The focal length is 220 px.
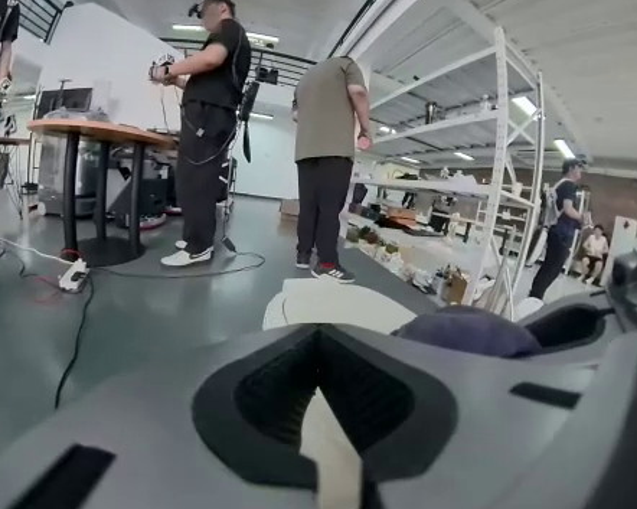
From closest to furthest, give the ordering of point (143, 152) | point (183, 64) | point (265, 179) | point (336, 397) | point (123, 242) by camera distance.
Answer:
1. point (336, 397)
2. point (183, 64)
3. point (143, 152)
4. point (123, 242)
5. point (265, 179)

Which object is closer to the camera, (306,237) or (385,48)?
(306,237)

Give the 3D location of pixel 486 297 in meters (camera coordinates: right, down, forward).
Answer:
(1.083, 0.317, 1.237)

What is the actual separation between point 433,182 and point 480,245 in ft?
1.753

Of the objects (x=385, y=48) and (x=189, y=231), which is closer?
(x=189, y=231)

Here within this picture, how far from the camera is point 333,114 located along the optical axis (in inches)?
46.27

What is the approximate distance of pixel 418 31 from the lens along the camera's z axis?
1.547m

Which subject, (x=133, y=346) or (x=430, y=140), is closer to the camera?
(x=133, y=346)

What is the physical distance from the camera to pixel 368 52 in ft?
6.299

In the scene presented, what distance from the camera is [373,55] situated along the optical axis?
196.5cm

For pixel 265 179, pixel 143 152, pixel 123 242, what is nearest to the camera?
pixel 143 152

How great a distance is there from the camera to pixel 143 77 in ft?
6.760

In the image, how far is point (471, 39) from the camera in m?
1.417

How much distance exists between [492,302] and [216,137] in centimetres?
171.7

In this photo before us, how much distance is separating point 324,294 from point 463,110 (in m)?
2.301

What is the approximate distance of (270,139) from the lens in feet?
16.376

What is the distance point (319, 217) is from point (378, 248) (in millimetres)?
1272

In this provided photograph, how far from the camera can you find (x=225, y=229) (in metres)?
2.156

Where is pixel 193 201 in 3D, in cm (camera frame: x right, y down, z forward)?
(-70.0, -28.1, 108.7)

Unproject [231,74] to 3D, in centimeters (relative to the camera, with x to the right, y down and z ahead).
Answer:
(-48.2, -96.9, 88.4)

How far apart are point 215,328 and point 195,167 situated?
0.828 metres

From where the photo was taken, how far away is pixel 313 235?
59.88 inches

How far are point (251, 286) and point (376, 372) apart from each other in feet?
3.874
